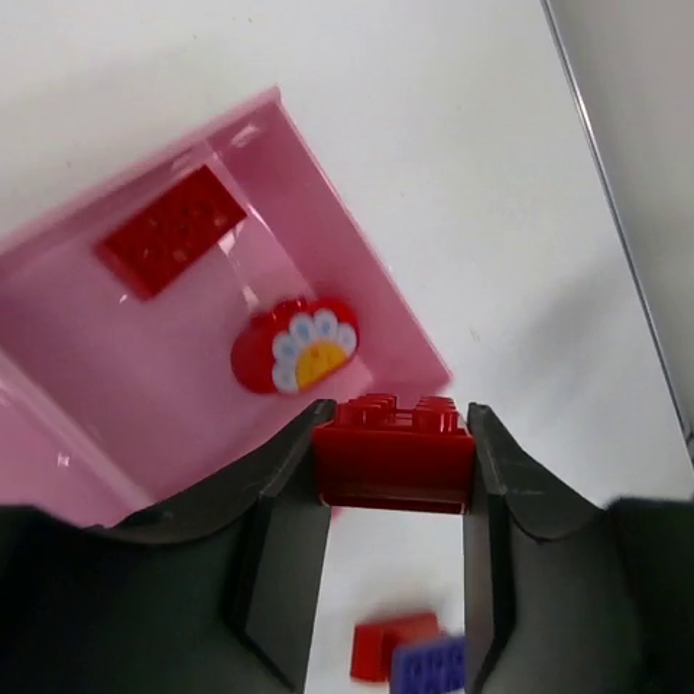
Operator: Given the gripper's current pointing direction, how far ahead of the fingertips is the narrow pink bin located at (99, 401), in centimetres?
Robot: 6.1 centimetres in the pointing direction.
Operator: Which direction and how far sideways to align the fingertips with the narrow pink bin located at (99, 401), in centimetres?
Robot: For the narrow pink bin located at (99, 401): 13.6 centimetres to the left.
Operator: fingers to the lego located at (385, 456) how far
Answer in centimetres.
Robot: Close to 3.2 centimetres.
